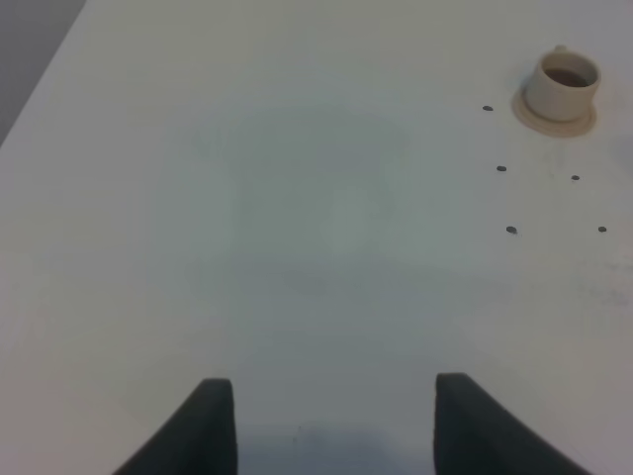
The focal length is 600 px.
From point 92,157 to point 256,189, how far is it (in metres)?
0.100

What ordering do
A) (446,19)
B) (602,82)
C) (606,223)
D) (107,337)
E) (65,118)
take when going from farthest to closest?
(446,19), (602,82), (65,118), (606,223), (107,337)

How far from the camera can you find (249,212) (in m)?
0.338

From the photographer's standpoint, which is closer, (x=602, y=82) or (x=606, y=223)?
(x=606, y=223)

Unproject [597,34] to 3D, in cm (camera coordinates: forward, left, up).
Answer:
(44.8, -20.8, 14.8)

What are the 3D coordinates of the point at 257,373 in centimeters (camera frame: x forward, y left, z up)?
(28.2, 2.7, -6.5)

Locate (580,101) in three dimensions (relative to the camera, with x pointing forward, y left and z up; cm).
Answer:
(37.6, -16.4, 8.2)

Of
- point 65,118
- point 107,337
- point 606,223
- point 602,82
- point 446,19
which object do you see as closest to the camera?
point 107,337

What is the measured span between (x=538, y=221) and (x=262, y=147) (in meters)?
0.167

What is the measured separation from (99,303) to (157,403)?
6.2cm

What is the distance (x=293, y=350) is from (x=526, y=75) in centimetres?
26.0

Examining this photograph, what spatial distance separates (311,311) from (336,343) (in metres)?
0.022

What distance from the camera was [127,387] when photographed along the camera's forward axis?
27.6cm

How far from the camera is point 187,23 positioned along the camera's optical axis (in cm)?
43.9

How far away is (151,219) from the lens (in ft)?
1.094

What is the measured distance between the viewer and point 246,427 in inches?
10.51

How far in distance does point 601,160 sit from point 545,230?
0.234 feet

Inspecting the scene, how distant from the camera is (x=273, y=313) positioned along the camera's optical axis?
0.301m

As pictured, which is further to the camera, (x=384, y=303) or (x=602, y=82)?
(x=602, y=82)

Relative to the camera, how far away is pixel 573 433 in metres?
0.271

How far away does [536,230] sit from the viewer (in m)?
0.338

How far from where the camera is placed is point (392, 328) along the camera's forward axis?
11.76 inches

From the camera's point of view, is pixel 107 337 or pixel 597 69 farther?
pixel 597 69
